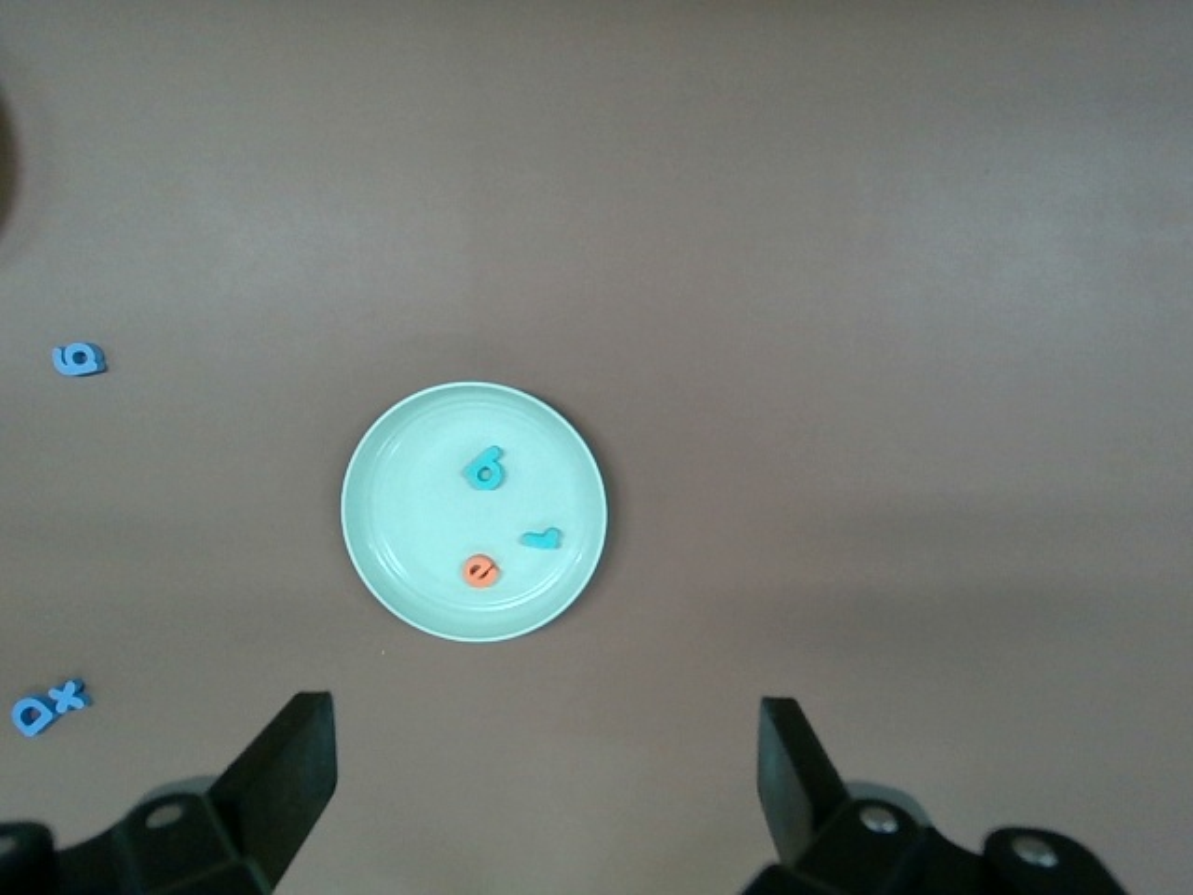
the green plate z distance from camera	55.6 centimeters
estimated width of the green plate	19.9 centimeters
